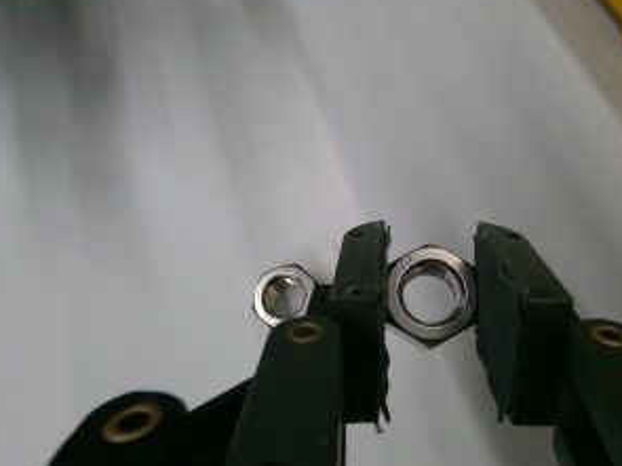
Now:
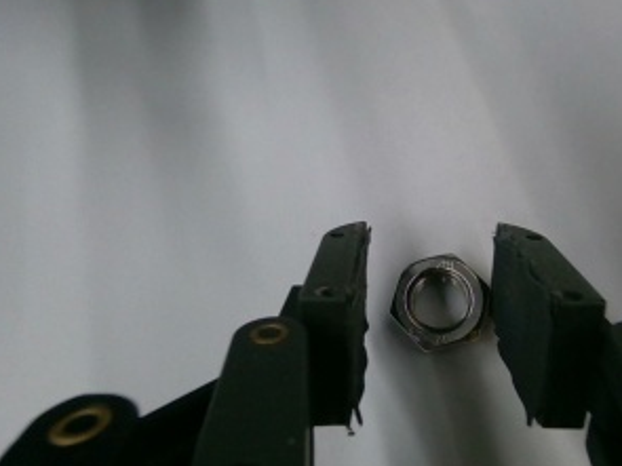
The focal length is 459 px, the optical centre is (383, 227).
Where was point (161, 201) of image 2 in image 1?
[88, 240]
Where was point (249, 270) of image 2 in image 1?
[159, 288]
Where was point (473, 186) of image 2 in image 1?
[329, 210]
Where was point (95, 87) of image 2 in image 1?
[34, 153]
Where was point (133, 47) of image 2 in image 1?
[65, 119]
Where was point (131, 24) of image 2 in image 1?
[63, 100]
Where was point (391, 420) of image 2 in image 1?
hidden
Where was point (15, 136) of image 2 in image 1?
out of view
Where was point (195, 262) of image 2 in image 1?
[116, 285]
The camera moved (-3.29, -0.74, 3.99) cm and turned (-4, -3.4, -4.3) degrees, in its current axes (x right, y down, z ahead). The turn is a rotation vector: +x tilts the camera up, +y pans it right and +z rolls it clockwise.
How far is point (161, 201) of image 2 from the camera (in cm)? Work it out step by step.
In image 1: (88, 240)
Lens distortion: small
Corrected for the turn = (88, 240) rotated by (4, 3.4, 4.3) degrees = (126, 188)
Parallax in x = 126 − 161 = -35 px
Pixels from centre = 126 − 383 = -257 px
Depth = (focal length × move right − pixels from centre × move ahead) ÷ parallax = (459 × (-3.29) − (-257) × 3.99) ÷ (-35) = (-1510.11 − (-1025.43)) ÷ (-35) = -484.68 ÷ (-35) = 13.8 cm
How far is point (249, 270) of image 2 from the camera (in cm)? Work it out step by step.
In image 1: (159, 288)
Lens distortion: small
Corrected for the turn = (159, 288) rotated by (4, 3.4, 4.3) degrees = (190, 239)
Parallax in x = 190 − 249 = -59 px
Pixels from centre = 190 − 383 = -193 px
Depth = (focal length × move right − pixels from centre × move ahead) ÷ parallax = (459 × (-3.29) − (-193) × 3.99) ÷ (-59) = (-1510.11 − (-770.07)) ÷ (-59) = -740.04 ÷ (-59) = 12.5 cm
